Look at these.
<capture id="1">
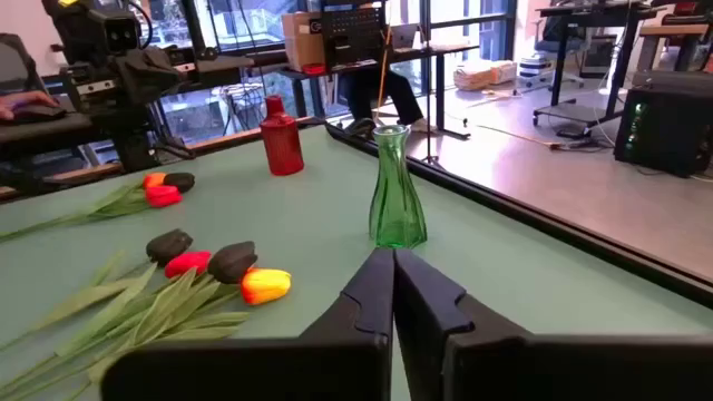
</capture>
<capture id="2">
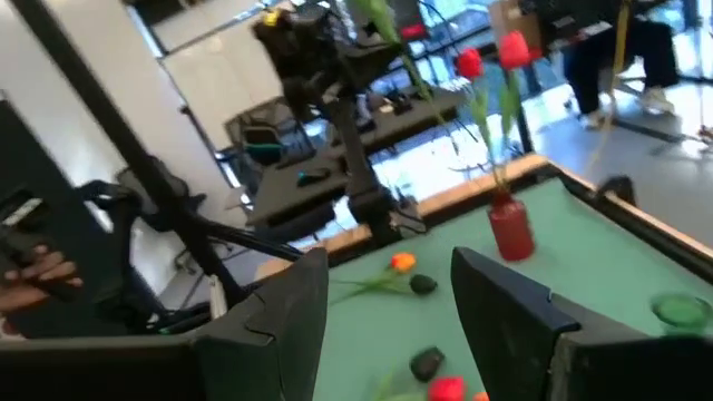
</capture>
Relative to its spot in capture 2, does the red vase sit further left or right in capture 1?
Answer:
Left.
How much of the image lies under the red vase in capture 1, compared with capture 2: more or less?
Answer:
More.
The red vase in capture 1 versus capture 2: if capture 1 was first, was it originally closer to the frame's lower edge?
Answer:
No.
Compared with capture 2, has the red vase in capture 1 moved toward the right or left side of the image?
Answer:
Left.
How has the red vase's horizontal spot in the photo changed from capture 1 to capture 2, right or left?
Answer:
Right.
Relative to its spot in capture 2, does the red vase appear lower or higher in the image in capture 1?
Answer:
Higher.
